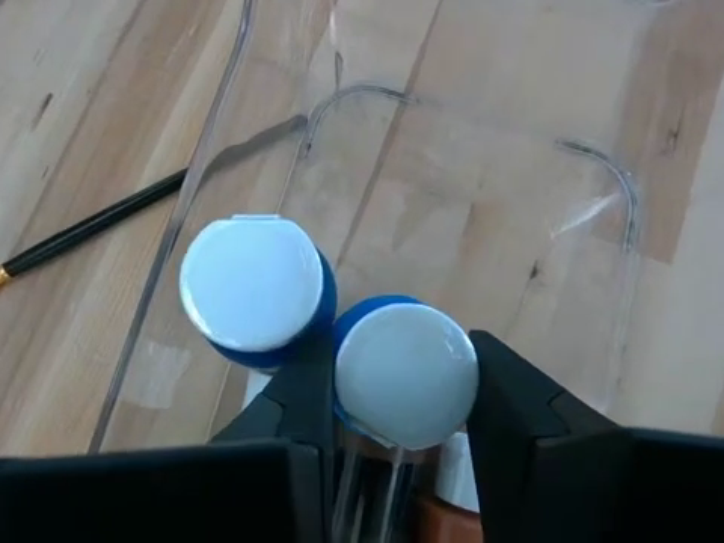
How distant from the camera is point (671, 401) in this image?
20.0 cm

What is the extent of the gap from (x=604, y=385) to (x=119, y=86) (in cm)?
23.6

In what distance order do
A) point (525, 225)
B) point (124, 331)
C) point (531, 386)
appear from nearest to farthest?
point (531, 386) < point (124, 331) < point (525, 225)

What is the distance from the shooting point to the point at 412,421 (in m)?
0.083

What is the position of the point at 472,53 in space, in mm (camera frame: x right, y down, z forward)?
(49, -98, 220)

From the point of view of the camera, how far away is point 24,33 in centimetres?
20.4

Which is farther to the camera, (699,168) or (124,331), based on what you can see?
(699,168)

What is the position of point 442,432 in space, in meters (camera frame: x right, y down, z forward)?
(0.014, 0.027, 0.083)

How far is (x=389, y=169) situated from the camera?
0.208 metres

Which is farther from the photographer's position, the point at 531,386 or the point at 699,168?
the point at 699,168

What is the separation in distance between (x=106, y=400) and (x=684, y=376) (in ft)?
0.757

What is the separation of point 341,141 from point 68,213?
0.378 feet

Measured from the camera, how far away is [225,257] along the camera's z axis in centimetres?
9.2

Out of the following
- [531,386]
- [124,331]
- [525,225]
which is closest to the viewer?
[531,386]

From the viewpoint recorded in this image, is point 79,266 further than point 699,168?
No

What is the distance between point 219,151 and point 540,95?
14.3 cm

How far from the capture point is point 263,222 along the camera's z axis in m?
0.094

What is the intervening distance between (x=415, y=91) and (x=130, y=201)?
12.9cm

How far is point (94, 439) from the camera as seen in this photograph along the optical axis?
17.9 centimetres

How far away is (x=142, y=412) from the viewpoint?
18.2 cm

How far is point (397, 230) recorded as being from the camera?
0.667 ft

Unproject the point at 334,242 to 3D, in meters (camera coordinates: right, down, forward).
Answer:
(-0.012, -0.012, 0.200)

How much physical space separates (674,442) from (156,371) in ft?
0.596
